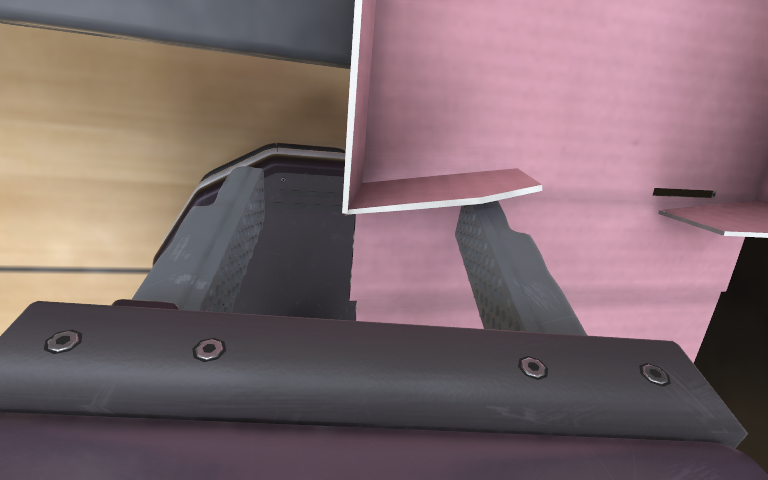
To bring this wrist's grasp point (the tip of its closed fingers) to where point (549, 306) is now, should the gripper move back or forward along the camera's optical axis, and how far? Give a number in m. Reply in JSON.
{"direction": "back", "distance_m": 0.056}

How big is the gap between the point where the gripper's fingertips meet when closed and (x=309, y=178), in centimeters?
62.0

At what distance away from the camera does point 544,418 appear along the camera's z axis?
66 millimetres

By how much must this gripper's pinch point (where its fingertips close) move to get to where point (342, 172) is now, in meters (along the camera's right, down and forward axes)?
(-0.063, -0.101, 0.614)

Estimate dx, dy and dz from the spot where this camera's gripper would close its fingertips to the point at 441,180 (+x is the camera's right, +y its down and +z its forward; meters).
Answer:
(0.028, -0.008, 0.001)

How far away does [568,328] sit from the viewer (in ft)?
0.335

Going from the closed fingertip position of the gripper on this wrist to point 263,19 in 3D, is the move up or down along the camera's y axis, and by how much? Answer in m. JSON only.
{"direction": "up", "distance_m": 0.061}

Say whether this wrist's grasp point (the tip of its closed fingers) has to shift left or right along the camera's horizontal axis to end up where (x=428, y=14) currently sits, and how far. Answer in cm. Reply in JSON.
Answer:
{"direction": "right", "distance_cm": 2.3}

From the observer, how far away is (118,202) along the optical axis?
3.110 feet

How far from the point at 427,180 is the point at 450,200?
0.114ft

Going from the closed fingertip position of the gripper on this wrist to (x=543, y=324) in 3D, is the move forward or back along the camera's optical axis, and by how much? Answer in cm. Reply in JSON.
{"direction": "back", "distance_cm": 6.1}

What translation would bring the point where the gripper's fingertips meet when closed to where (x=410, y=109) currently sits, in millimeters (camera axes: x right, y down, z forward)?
(17, -36, 11)

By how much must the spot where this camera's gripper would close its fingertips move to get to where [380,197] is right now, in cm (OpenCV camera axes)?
(0.6, 0.0, -1.6)

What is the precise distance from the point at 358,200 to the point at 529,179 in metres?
0.056

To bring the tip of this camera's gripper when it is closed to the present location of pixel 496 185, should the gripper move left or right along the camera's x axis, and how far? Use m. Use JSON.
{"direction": "right", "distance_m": 0.043}

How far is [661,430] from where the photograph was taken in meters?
0.066

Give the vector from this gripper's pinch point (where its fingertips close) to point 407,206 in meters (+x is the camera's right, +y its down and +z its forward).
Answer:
(0.014, 0.003, -0.028)

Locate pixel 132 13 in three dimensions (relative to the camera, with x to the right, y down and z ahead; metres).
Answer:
(-0.080, -0.072, 0.146)

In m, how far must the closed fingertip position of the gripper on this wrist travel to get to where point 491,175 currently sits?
0.046
